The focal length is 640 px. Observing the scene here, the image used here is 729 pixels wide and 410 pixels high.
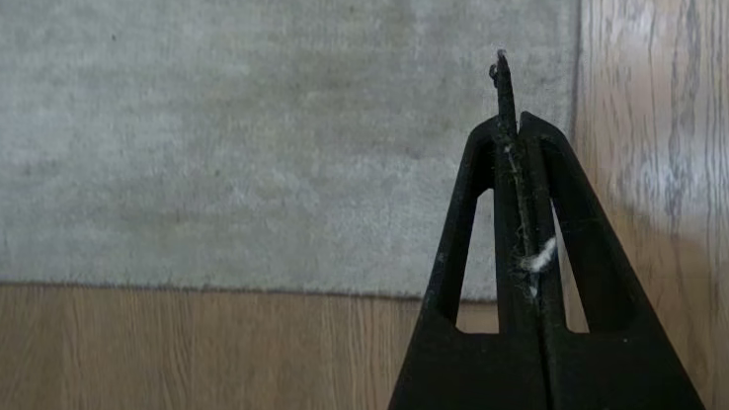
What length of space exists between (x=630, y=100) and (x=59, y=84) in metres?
0.555

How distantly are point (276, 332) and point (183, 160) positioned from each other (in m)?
0.189

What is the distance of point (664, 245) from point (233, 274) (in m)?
0.413

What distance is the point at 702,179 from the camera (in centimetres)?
57.1

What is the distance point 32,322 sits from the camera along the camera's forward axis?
69.6cm

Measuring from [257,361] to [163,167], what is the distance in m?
0.208

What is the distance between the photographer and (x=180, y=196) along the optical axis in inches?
25.64

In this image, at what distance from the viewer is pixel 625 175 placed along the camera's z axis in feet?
1.915

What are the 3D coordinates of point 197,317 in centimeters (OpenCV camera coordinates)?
(-15.9, 11.0, 66.0)

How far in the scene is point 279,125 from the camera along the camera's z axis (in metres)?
0.631

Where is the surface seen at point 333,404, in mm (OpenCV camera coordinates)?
(-27, 193, 637)

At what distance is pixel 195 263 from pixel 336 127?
189 mm

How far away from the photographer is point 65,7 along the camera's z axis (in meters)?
0.663

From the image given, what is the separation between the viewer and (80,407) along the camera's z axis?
0.686 meters

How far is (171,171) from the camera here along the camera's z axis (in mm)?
653

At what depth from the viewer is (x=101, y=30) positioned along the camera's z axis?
0.658 metres

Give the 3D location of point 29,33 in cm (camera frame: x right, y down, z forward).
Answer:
(-32.3, -16.8, 66.9)

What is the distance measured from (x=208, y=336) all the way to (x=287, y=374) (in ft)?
0.282
